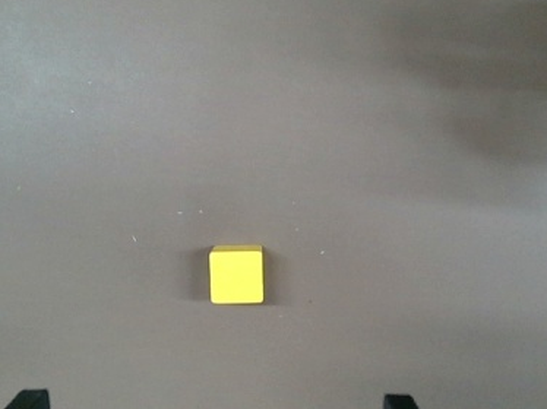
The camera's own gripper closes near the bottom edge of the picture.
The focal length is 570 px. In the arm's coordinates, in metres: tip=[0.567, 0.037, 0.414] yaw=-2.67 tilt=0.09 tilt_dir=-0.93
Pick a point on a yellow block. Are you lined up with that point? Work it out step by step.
Yellow block: pixel (234, 266)
Where the gripper would land: (251, 254)
Offset right in the picture ≈ -0.016 m
Offset up in the picture ≈ -0.011 m
Picture right, in the arm's axes = (cos(yaw), sin(yaw)) = (cos(-2.67), sin(-2.67)) = (-0.891, -0.454)
Picture up, in the arm's axes = (-sin(yaw), cos(yaw)) = (0.454, -0.891)
Move = offset right * picture right + offset up * picture up = -0.016 * (-0.891, -0.454) + (-0.011) * (0.454, -0.891) = (0.009, 0.017) m
Goal = tip + move = (0.567, 0.037) + (0.009, 0.017) = (0.576, 0.054) m
Length of the move = sqrt(0.009^2 + 0.017^2) = 0.019 m
Lined up (within 0.02 m)? 0.019 < 0.02, so yes
